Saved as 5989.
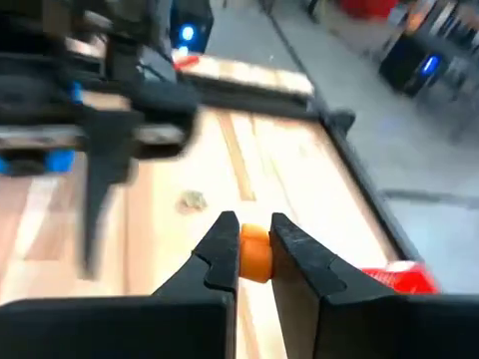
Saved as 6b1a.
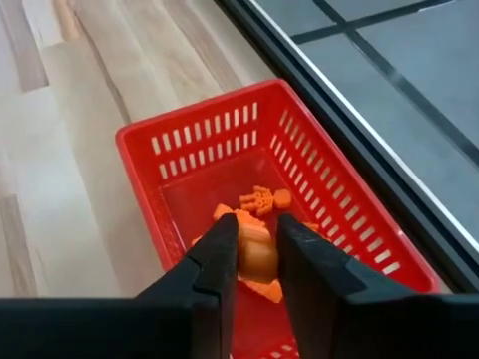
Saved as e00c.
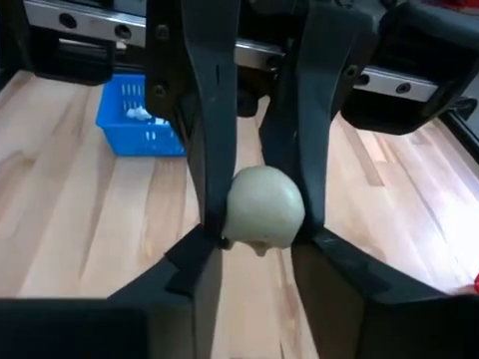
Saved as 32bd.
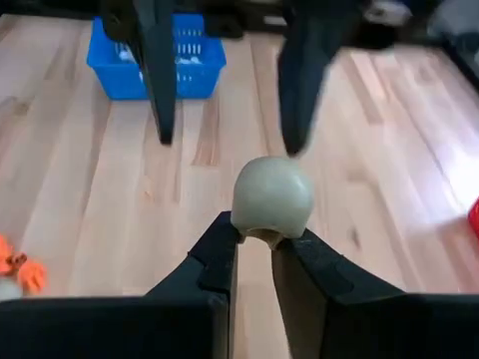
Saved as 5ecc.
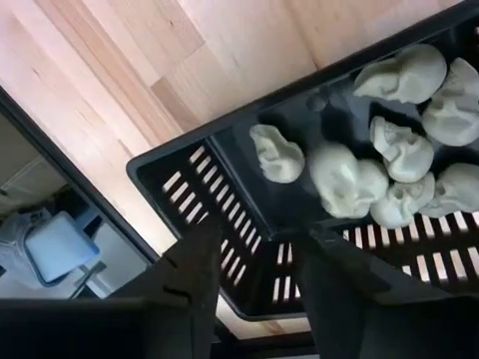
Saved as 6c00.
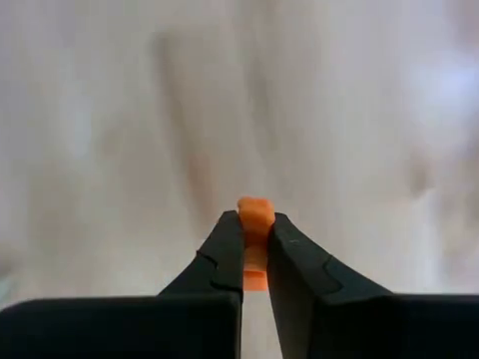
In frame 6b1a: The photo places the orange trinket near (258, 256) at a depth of 0.096 m.
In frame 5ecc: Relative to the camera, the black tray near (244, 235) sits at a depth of 0.198 m.
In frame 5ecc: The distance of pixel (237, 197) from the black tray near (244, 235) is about 0.023 m.
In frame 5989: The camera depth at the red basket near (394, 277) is 0.353 m.
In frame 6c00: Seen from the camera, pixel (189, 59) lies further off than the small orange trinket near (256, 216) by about 0.054 m.
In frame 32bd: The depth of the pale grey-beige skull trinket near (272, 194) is 0.078 m.
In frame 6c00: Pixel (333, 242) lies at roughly 0.178 m from the camera.
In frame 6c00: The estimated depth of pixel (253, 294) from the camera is 0.172 m.
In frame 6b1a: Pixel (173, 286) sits 0.062 m from the camera.
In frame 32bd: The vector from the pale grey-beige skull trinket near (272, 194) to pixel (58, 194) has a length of 0.290 m.
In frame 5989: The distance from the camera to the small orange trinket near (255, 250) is 0.094 m.
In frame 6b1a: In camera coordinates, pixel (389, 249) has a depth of 0.171 m.
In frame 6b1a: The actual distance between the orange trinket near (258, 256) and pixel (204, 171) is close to 0.146 m.
